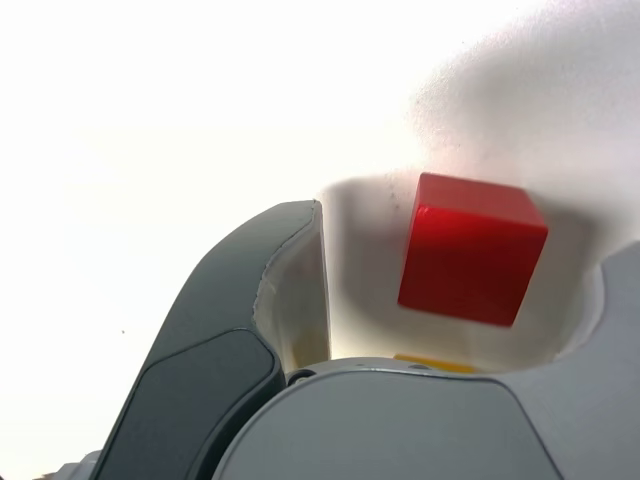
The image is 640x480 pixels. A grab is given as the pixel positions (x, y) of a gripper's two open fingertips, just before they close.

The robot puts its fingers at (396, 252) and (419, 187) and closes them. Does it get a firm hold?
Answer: No

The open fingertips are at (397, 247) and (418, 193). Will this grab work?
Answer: No

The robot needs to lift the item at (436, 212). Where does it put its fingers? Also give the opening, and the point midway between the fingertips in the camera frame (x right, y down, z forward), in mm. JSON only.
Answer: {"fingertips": [[380, 218], [545, 249]], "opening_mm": 64, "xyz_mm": [57, -3, 154]}

